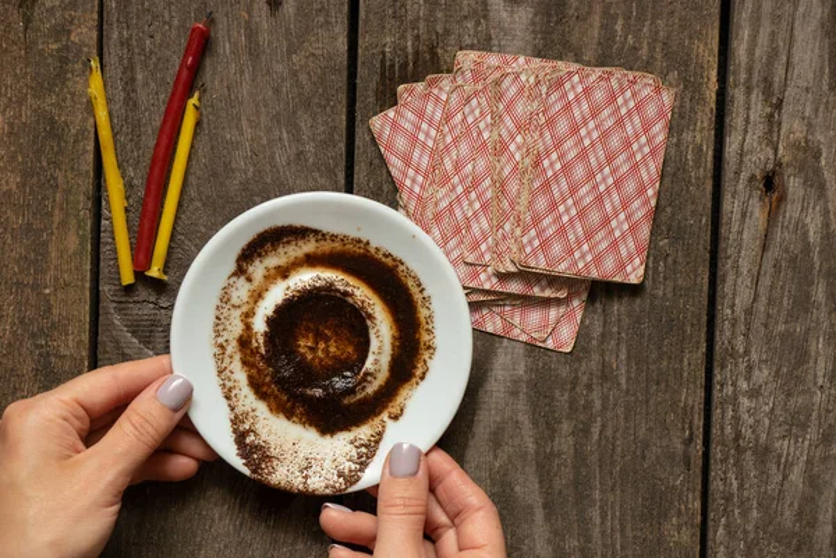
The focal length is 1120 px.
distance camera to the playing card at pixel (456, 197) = 19.8 in.
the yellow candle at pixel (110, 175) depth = 19.7 in.
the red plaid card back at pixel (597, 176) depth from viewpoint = 19.7 in.
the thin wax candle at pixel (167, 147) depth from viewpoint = 19.6 in.
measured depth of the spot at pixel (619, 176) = 19.7 in.
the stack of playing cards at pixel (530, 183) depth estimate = 19.7 in.
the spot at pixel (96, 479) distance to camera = 18.0 in.
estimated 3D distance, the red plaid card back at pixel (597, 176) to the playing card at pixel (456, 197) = 2.5 in.
